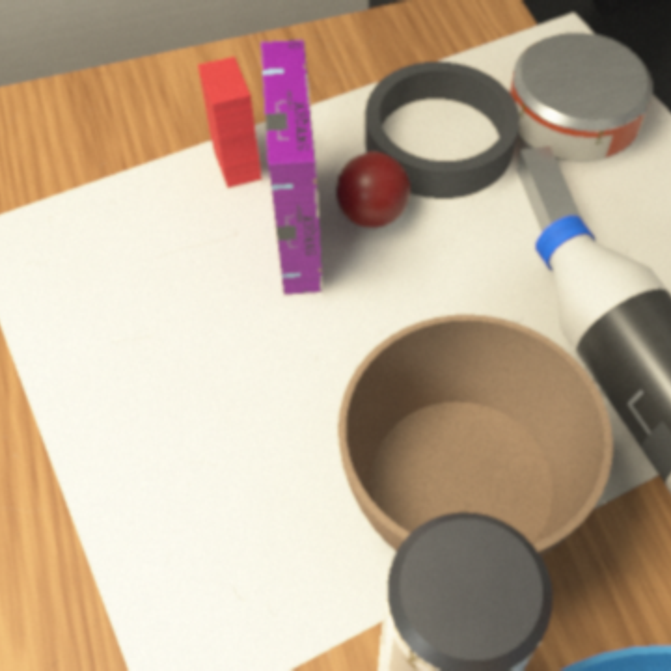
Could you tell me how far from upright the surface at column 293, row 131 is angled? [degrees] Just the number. 90
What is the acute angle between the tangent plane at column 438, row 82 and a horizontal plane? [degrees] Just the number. 90
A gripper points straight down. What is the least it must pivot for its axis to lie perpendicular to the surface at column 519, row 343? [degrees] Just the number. 84
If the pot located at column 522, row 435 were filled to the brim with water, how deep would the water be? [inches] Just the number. 2.3
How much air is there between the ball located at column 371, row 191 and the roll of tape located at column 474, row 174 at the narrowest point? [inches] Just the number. 0.2
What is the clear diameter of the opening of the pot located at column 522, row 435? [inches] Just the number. 4.4
